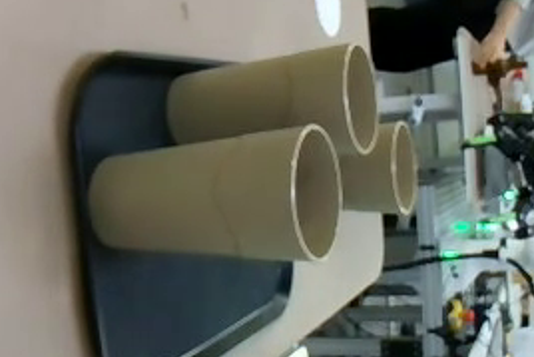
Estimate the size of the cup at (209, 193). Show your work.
Real span ≈ 17.3 cm
Endpoints: (88, 193), (339, 193)
Span in the image = 339 - 88 = 251 px
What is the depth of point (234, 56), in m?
0.70
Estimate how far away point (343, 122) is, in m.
0.52
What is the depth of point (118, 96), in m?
0.52
